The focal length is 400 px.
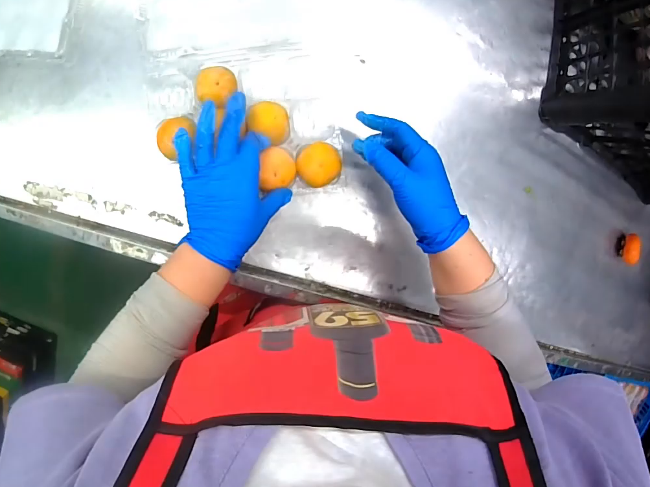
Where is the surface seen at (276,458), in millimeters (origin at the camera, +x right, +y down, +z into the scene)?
(-20, 113, 188)

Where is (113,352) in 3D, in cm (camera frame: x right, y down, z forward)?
(-19.4, 10.5, 32.7)

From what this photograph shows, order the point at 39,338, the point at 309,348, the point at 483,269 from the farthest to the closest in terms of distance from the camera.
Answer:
the point at 39,338, the point at 483,269, the point at 309,348

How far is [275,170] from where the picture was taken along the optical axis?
1.426 ft

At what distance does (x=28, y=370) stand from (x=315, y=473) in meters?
1.288

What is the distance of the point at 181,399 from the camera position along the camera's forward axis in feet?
0.685

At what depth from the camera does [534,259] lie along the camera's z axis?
1.767ft

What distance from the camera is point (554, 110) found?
0.496m

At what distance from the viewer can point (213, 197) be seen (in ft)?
1.241

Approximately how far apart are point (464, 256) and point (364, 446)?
213 millimetres

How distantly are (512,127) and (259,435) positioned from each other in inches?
20.02

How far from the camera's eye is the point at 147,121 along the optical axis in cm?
44.3

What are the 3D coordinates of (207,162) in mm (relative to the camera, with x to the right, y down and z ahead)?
(-114, -81, 378)

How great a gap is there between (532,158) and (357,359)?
43.8cm

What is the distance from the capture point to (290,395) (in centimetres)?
21.7

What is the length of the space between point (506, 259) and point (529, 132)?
0.598 ft

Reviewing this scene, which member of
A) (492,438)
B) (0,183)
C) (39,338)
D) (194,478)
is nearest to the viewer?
(194,478)

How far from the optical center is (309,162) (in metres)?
0.441

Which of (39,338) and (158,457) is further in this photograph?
(39,338)

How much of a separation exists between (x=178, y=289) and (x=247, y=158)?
0.144 meters

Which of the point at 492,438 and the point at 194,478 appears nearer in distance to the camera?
the point at 194,478

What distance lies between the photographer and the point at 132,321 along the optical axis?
33.9 centimetres

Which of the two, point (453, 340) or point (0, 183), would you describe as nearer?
point (453, 340)
